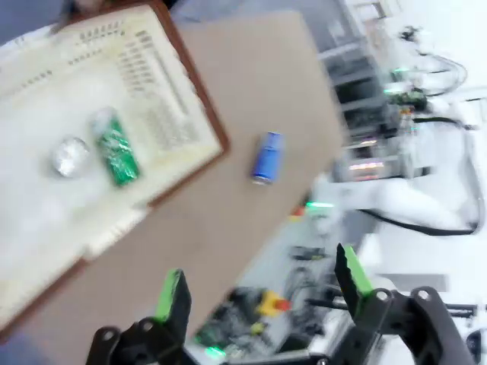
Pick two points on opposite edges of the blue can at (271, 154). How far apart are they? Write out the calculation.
True size ≈ 14.0 cm
Endpoints: (262, 183), (278, 133)
Apparent size = √((278 − 262)² + (183 − 133)²) = 52 px
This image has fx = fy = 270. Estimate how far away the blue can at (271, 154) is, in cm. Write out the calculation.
Distance = focal length × true size ÷ apparent size = 270 × 14.0 ÷ 52 = 72.7 cm
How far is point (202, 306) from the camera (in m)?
0.578
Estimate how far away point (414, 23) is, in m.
2.993
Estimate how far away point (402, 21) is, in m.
3.095
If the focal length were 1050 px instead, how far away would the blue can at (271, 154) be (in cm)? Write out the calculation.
Distance = focal length × true size ÷ apparent size = 1050 × 14.0 ÷ 52 = 282.7 cm
